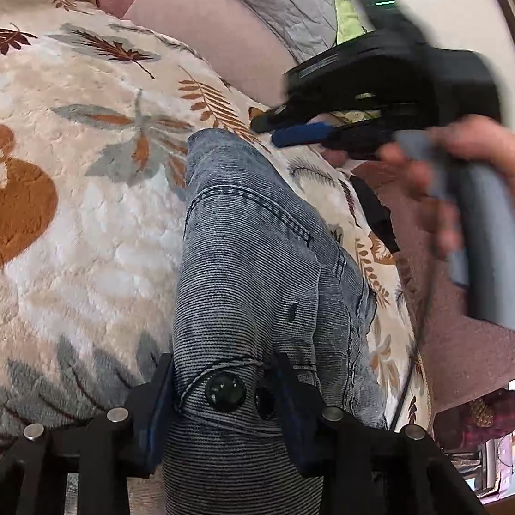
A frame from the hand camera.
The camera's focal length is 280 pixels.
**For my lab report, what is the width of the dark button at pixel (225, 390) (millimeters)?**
15 mm

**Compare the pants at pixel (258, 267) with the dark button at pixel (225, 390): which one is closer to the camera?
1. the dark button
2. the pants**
1. the dark button

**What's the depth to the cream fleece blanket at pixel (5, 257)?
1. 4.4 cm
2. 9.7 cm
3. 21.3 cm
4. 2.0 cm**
2. 9.7 cm

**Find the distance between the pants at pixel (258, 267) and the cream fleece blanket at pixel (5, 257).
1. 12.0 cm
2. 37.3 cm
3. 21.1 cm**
1. 12.0 cm

